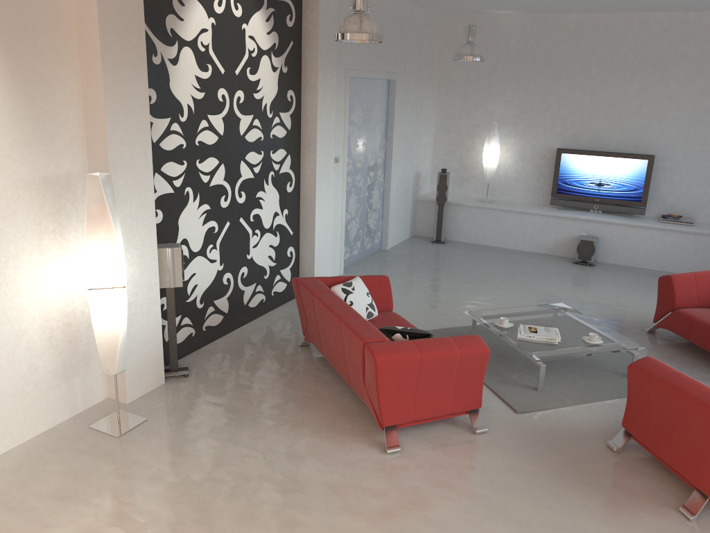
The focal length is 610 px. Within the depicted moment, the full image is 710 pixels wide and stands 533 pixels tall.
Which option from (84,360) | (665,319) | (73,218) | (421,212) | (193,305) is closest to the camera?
(73,218)

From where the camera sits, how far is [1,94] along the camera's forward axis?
11.8 feet

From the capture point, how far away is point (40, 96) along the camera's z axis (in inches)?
151

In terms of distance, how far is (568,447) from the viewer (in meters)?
4.30

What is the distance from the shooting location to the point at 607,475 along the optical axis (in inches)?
158

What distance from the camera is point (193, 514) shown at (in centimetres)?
350

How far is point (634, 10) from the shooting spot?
842 centimetres

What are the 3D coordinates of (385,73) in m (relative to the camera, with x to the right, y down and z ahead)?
(0.40, -2.58, 8.25)

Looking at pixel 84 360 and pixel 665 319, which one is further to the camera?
pixel 665 319

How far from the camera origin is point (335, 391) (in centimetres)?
496

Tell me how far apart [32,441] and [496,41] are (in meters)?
8.42

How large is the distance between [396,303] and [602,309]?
238cm

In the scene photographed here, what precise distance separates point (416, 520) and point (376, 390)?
884 mm

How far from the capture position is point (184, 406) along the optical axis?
4655 mm

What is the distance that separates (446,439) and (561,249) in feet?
18.9

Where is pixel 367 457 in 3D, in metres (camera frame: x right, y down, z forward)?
(0.08, 1.27, 4.11)

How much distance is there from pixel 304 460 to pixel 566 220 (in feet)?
21.4

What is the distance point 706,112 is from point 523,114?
8.23ft

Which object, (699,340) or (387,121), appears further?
(387,121)

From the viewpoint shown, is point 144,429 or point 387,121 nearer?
point 144,429

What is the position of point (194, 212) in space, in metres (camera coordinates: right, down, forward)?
(-1.38, -0.46, 5.30)

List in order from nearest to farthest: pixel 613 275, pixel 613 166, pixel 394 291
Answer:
pixel 394 291, pixel 613 275, pixel 613 166

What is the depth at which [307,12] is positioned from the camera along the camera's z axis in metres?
6.26
